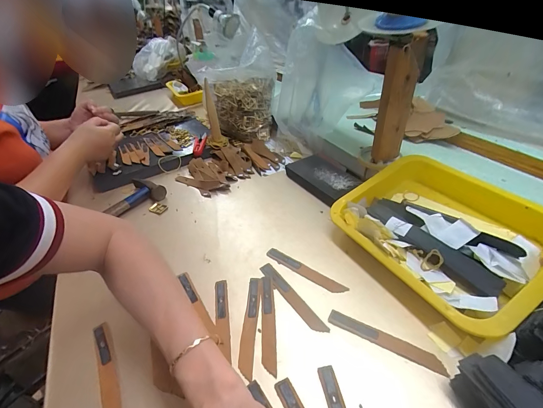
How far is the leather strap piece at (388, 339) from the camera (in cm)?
31.5
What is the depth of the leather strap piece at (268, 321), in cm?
34.4
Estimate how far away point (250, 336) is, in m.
0.341
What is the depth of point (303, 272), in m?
0.401
